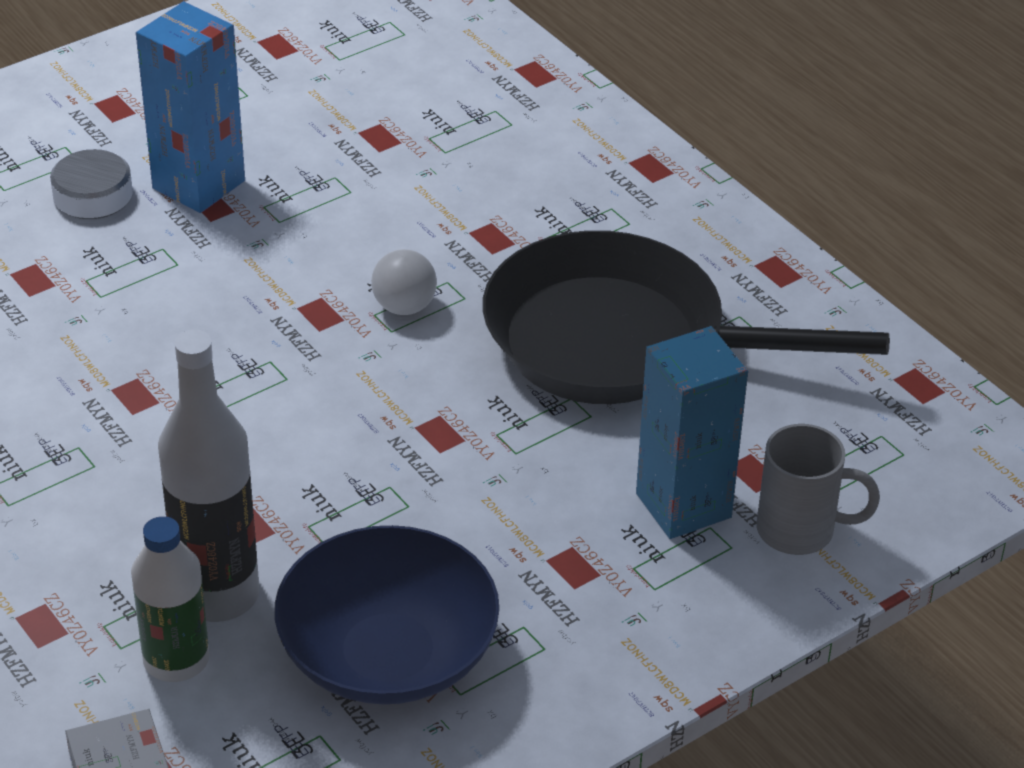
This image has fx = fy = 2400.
Can you estimate how far the bottle at [169, 604] is from the bowl at [386, 613]? (in m) 0.22 m
Can you estimate how far the box at [690, 431] is from the point at [370, 597]? (in m) 0.32 m
Can you estimate how far the point at [343, 435] is from the point at [843, 228]? (in m) 1.80 m
